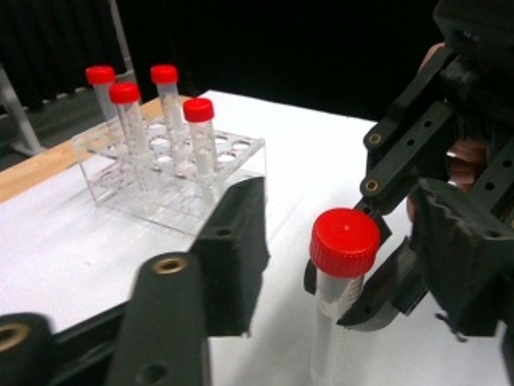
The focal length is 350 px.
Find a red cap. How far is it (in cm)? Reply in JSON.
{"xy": [344, 237], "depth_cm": 10.6}
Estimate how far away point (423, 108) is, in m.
0.153
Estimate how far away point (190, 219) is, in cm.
33.1
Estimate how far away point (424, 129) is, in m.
0.144
